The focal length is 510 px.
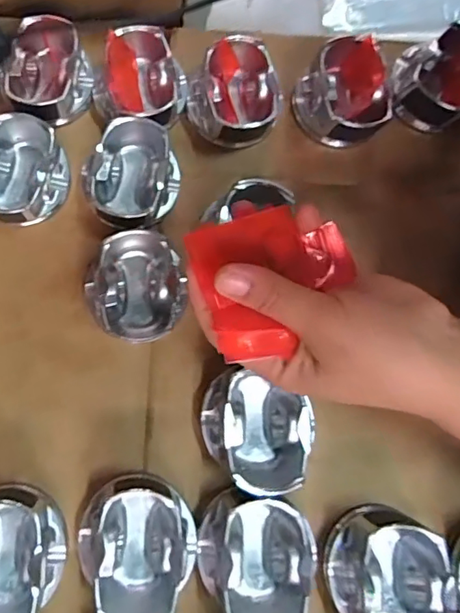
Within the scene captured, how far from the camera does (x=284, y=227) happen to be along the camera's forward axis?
281 mm

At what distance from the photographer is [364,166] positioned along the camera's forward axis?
0.403 meters

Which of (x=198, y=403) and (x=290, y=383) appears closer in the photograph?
(x=290, y=383)

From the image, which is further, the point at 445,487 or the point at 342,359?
the point at 445,487

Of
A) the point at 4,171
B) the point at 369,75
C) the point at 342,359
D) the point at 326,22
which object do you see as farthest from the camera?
the point at 326,22

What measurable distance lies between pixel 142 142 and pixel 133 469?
0.733 ft

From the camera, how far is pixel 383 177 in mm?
410

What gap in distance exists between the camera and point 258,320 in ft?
0.881

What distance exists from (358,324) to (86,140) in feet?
0.783

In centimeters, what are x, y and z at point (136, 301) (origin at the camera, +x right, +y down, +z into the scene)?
(-6.6, -0.5, 35.2)

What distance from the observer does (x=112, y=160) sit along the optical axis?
33.4cm

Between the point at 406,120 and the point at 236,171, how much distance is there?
140 mm

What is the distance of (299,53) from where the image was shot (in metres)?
0.396

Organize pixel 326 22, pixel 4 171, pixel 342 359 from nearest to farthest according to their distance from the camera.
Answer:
pixel 342 359 < pixel 4 171 < pixel 326 22

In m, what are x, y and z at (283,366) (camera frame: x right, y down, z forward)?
(0.024, 0.027, 0.273)

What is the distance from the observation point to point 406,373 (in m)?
0.260

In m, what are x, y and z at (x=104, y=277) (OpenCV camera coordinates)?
(-0.083, -0.020, 0.325)

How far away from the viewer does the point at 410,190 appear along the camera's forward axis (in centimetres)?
41.5

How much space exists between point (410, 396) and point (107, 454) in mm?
192

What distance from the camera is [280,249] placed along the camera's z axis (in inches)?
11.00

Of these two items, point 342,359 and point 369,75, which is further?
point 369,75

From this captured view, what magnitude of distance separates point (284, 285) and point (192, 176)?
16.1 cm

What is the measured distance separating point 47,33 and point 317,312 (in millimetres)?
296
